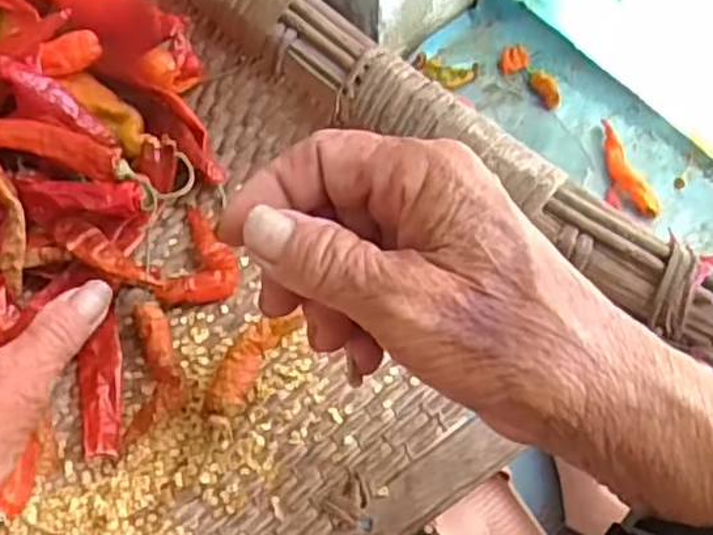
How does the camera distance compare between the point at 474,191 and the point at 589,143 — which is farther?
the point at 589,143

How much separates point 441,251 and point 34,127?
0.778 ft

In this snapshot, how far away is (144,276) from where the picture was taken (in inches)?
13.67

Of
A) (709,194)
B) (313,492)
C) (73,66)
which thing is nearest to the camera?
(313,492)

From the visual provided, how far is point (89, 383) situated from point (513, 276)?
0.727 feet

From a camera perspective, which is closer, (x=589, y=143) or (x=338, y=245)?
(x=338, y=245)

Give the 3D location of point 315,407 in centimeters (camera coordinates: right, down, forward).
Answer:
(-1.7, 6.0, 32.6)

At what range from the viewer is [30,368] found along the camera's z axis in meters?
0.292

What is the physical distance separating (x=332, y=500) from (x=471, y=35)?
810mm

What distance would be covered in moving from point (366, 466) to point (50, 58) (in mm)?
248

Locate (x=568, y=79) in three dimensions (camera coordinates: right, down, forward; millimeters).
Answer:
(268, -238, 954)

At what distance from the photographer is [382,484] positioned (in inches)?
11.86

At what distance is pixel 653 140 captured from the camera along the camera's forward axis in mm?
908

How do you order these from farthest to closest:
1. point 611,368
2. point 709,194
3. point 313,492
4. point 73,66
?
point 709,194 > point 73,66 > point 313,492 > point 611,368

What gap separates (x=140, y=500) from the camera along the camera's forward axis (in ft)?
1.034

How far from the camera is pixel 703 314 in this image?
303 millimetres

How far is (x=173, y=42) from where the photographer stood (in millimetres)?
354

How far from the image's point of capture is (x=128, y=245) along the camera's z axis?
1.175 ft

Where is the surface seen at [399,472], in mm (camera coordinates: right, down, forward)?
(17, 81, 303)

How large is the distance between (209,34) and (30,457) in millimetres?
221

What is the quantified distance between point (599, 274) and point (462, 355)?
0.473 feet

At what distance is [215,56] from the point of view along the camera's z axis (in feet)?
1.299

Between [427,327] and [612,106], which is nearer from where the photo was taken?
[427,327]
